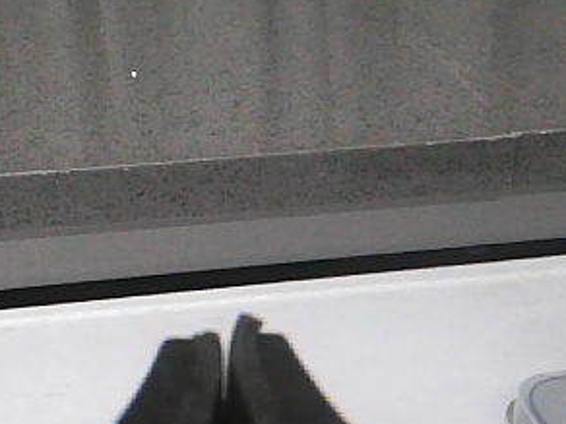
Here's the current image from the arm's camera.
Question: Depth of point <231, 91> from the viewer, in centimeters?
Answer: 66.1 centimeters

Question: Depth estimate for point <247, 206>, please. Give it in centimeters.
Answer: 58.6 centimeters

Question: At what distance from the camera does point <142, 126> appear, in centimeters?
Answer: 60.6 centimeters

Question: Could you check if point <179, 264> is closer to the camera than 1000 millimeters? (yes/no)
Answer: Yes

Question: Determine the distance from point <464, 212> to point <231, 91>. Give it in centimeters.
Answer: 17.8 centimeters

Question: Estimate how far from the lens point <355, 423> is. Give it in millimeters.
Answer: 507 millimeters

